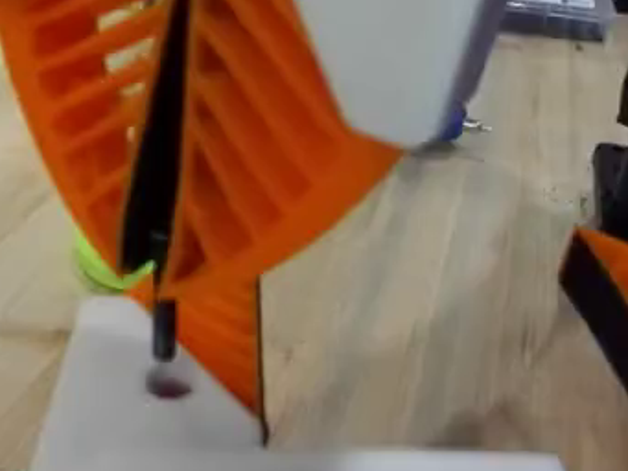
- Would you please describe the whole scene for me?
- Orange ribbed gripper fingers with dark edges reach in from the top left, next to a pale grey or white part, and another orange and black piece shows at the right edge. Below them is a smooth white object with a small dark reddish spot, and a bright green item is partly hidden at the left. Behind everything is a light wooden surface, with a clear plastic container near the top right.
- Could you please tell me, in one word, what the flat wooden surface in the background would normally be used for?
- Working
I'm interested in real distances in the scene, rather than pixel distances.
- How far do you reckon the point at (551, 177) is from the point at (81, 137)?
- About 48.5 cm.
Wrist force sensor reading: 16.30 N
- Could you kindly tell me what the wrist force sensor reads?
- 16.30 N
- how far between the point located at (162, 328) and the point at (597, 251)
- About 13.0 cm.
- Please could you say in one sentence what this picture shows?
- It shows a slightly blurry close-up of orange ribbed gripper fingers over a white object on a light wooden surface.
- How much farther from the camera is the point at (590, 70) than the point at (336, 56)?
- About 63.4 cm.
